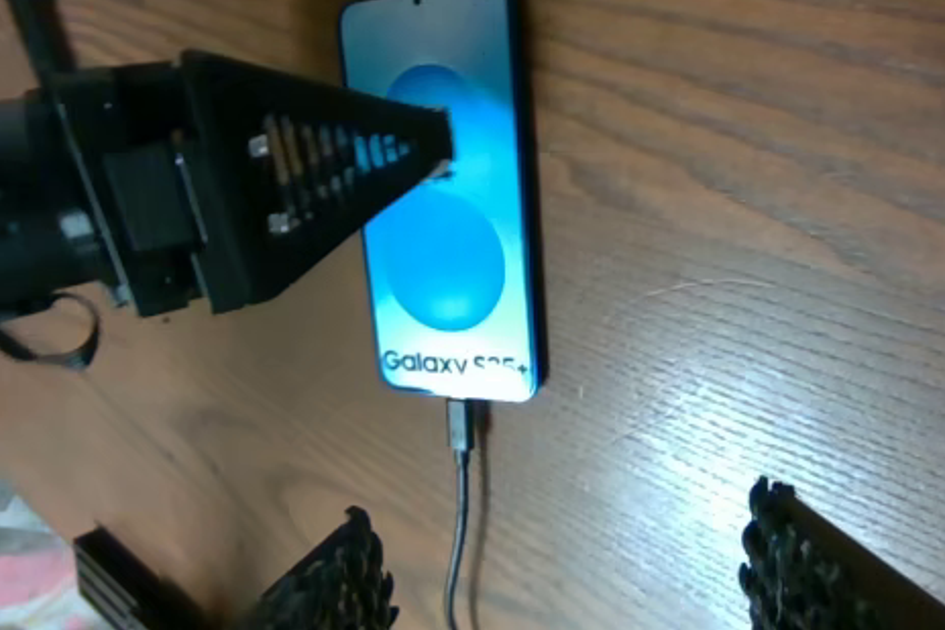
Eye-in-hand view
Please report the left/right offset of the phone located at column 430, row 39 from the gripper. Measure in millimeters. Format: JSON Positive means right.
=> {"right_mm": -43}
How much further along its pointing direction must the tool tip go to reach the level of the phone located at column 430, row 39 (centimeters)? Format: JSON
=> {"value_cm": 19.3}
